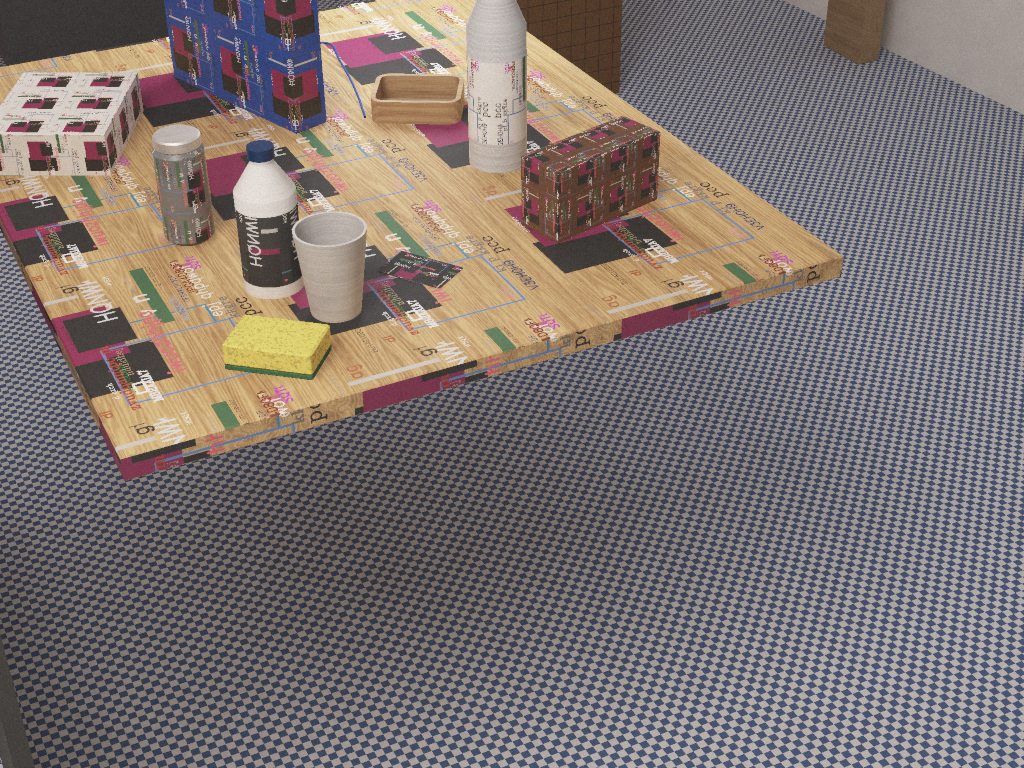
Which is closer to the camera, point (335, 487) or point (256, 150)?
point (256, 150)

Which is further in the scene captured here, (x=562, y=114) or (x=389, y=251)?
(x=562, y=114)

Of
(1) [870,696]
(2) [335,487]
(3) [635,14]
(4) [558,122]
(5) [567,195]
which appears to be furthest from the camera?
(3) [635,14]

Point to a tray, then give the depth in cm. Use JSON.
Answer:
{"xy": [418, 99], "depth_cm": 220.0}

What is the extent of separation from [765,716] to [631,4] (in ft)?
9.808

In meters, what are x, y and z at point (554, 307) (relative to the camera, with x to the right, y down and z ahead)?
(0.047, -0.085, 1.731)

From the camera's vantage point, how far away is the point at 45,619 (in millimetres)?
2509

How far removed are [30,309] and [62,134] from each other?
1.416 meters

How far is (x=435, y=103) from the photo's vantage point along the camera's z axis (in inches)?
83.46

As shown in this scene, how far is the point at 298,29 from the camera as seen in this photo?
80.52 inches

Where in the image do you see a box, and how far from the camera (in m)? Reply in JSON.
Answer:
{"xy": [589, 178], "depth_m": 1.841}

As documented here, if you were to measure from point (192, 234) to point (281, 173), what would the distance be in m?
0.198

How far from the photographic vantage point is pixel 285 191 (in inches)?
66.72

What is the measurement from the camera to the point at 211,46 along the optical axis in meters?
2.177

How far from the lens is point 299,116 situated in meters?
2.106

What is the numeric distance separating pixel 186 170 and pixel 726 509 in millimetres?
1287

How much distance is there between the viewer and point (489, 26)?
6.251ft

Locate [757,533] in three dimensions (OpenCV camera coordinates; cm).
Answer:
(42.2, 25.7, 267.4)

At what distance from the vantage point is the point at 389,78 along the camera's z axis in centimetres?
220.2
